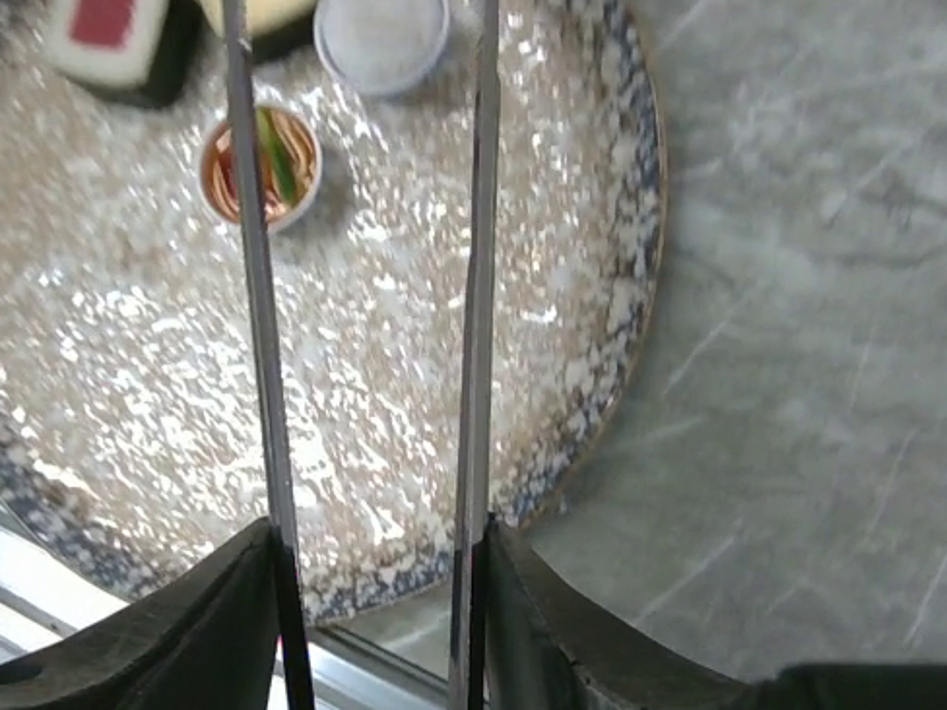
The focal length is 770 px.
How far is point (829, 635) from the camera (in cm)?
23.9
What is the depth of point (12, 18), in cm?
27.4
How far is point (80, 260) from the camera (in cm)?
28.0
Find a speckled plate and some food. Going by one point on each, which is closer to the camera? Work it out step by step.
Speckled plate: pixel (74, 278), depth: about 28.1 cm
Food: pixel (123, 39), depth: about 24.5 cm
Comparison: 24.5 < 28.1
Closer: food
